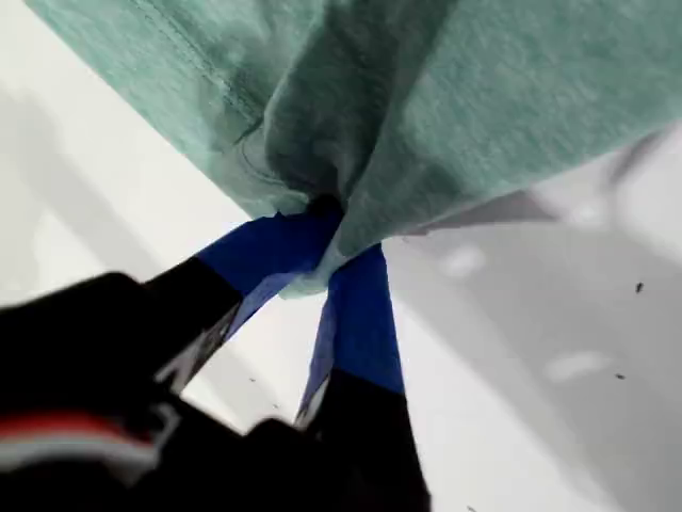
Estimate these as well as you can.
1. Straight-line distance, the surface at (18, 33) to the surface at (217, 383) (cm)?
15.8 cm
2. Distance, the surface at (44, 267) to the surface at (280, 396) (cm)?
13.5 cm
3. How far is the surface at (258, 400) from me, looking through this camera (cm)?
23.5 cm
